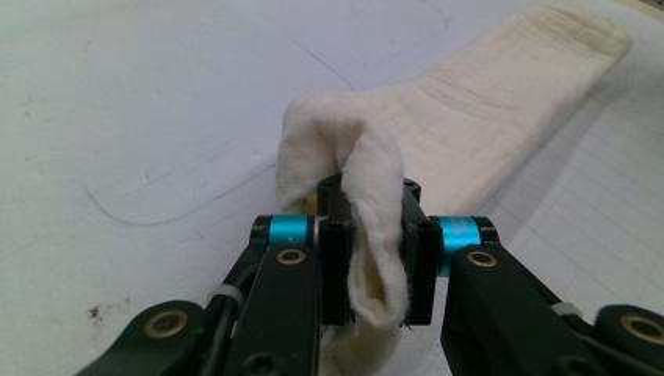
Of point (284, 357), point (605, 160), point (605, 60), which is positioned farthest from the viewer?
point (605, 60)

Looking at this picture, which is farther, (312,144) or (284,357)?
(312,144)

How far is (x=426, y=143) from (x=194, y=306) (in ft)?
0.44

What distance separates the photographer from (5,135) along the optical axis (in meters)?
0.15

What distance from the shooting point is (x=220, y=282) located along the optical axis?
126 millimetres

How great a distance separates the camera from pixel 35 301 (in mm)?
115

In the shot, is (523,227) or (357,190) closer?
(357,190)

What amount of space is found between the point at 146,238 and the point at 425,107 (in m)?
0.14

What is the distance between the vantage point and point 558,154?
0.631ft

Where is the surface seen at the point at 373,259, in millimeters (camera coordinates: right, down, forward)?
(10, 18, 85)

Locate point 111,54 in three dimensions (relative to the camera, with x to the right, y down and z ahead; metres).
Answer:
(-0.127, -0.077, 0.195)

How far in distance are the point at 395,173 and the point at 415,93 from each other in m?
0.10

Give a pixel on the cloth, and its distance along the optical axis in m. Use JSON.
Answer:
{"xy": [375, 235], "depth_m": 0.084}

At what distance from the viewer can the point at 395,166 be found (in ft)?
0.30

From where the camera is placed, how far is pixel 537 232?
158 millimetres

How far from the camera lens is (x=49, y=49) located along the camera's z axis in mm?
190

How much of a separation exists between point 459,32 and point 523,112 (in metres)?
0.12

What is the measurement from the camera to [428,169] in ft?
0.52
